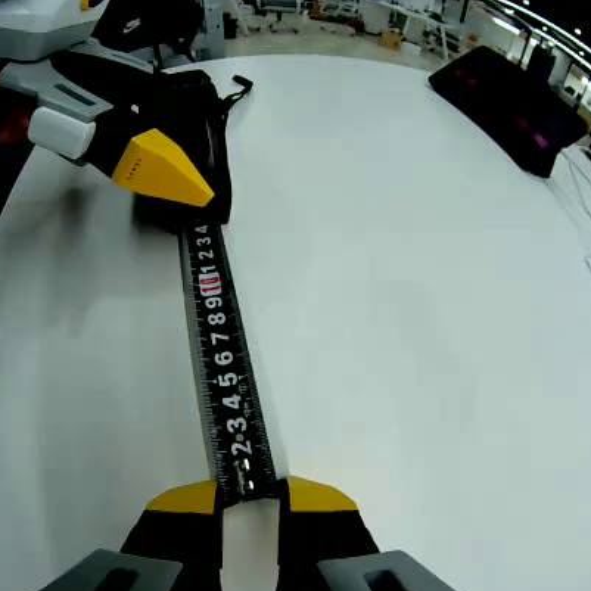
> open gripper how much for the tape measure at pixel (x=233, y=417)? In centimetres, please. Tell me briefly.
2.2cm or so.
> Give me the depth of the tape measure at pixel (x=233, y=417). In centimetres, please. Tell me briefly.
11.6cm from the camera.
